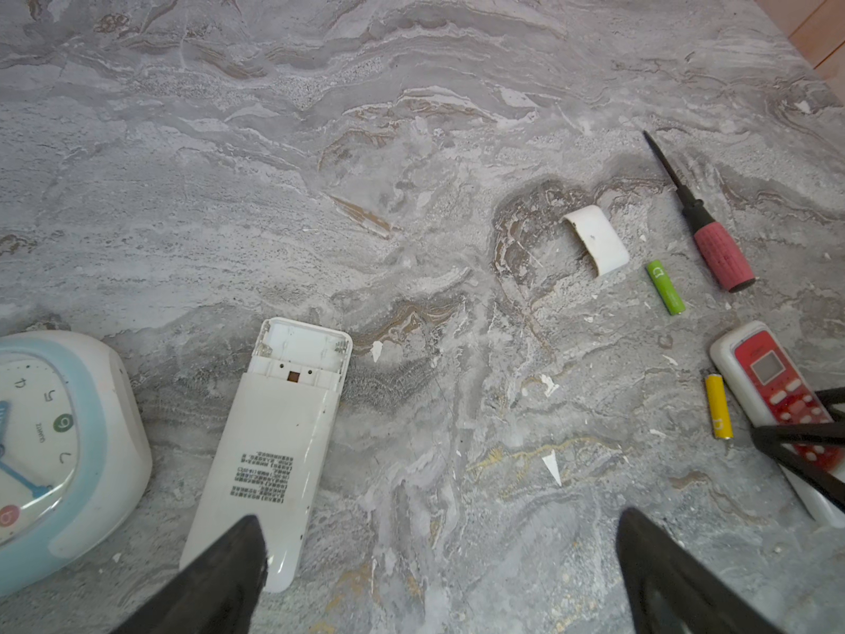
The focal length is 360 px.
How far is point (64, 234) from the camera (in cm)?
21.7
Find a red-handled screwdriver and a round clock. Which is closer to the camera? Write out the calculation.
Red-handled screwdriver: at (722, 255), depth ≈ 28.8 cm
Round clock: at (44, 445), depth ≈ 15.6 cm
Depths: 15.6 < 28.8
Closer to the camera: round clock
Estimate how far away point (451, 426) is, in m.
0.224
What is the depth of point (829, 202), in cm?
36.3
